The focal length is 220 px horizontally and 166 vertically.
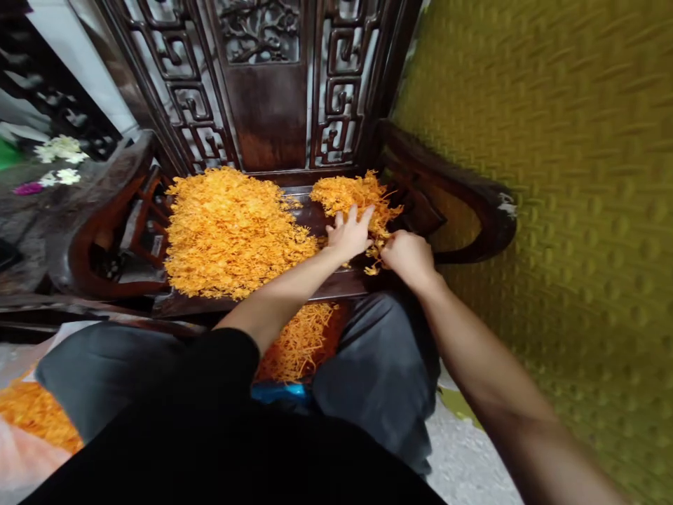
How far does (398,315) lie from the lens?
0.404 meters

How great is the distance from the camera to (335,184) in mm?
600

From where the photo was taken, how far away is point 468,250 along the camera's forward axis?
40.8 cm

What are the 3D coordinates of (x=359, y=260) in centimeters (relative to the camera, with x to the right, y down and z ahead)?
(5.1, 2.5, 54.4)

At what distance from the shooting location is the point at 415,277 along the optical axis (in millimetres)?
375

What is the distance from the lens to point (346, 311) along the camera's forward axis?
576 mm

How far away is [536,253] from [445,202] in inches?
8.46

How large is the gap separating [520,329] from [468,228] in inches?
9.76

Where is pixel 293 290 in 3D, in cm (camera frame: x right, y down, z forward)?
(-6.0, 6.8, 29.7)

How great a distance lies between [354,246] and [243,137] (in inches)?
18.04

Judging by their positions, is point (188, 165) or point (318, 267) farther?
point (188, 165)

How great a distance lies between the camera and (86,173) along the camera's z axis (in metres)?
0.359

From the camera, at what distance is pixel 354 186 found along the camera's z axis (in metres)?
0.580

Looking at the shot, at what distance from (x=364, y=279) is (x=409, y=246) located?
0.173 meters

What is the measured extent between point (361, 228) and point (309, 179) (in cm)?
34.2

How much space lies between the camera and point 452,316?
1.116 ft

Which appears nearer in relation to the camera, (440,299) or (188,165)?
(440,299)

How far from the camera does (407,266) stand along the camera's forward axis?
0.383m

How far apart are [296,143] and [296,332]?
2.121ft

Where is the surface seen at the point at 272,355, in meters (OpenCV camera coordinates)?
(-0.150, 0.316, 0.493)
